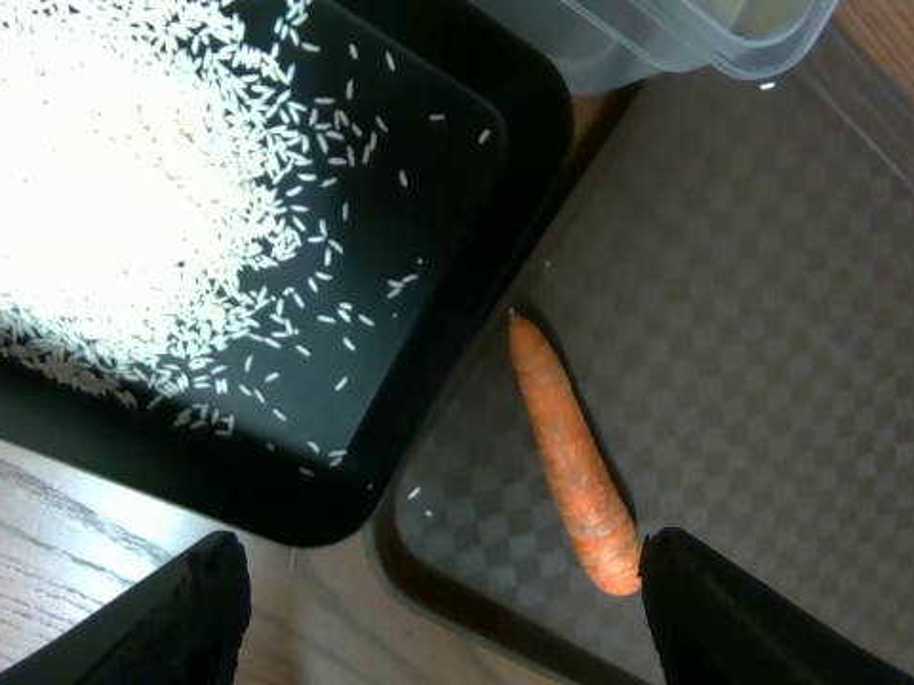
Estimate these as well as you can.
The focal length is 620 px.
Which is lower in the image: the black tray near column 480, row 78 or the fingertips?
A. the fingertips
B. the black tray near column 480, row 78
A
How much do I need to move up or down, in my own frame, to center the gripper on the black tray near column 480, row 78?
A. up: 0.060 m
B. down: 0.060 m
A
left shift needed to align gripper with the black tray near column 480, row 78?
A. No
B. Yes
A
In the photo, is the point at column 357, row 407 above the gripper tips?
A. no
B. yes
B
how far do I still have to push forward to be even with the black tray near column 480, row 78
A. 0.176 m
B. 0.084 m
A
